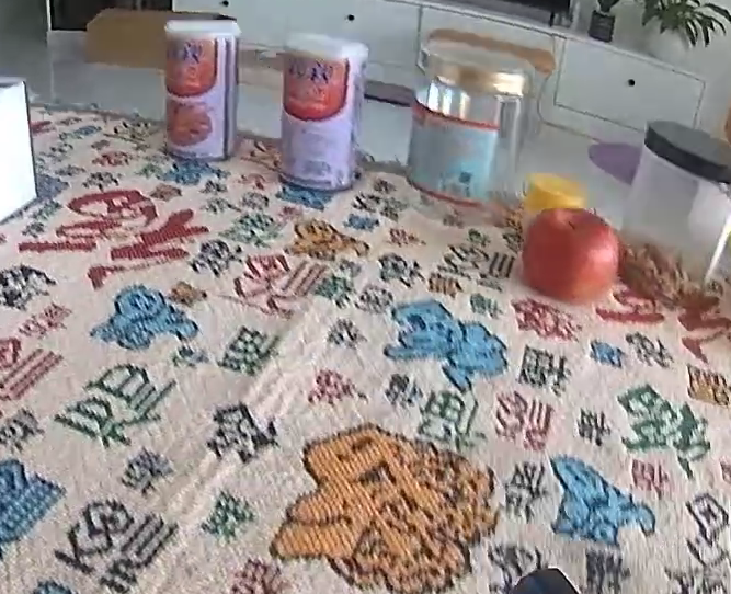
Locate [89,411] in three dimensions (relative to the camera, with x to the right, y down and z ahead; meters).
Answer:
(-0.134, 0.055, 0.305)

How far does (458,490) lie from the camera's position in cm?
29.7

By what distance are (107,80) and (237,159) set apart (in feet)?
7.880

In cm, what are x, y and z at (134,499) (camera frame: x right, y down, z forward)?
(-9.7, 8.5, 26.4)

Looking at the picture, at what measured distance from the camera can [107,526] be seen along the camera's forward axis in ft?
0.817

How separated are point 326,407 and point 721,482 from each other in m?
0.223

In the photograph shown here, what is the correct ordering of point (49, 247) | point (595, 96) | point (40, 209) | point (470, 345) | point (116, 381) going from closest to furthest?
point (116, 381), point (470, 345), point (49, 247), point (40, 209), point (595, 96)

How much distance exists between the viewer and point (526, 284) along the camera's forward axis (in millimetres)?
472

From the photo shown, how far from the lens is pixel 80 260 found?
16.55 inches

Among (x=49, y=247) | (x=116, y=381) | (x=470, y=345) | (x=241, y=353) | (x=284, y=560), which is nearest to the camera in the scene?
(x=284, y=560)

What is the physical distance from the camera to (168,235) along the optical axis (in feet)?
1.512

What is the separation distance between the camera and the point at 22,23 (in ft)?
12.273

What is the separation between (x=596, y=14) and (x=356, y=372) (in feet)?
8.951

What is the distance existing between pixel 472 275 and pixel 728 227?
8.15 inches

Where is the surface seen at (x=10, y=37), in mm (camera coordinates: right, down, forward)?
(-2027, -1637, 3443)

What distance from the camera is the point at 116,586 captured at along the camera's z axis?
225 mm

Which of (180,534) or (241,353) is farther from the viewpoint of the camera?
(241,353)

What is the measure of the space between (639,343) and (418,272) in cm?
16.0

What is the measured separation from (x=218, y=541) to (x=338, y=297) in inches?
7.67

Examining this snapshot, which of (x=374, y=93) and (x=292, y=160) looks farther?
(x=374, y=93)

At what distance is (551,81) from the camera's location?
8.732ft

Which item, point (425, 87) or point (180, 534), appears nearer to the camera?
point (180, 534)

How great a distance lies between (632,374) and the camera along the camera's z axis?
1.308 feet
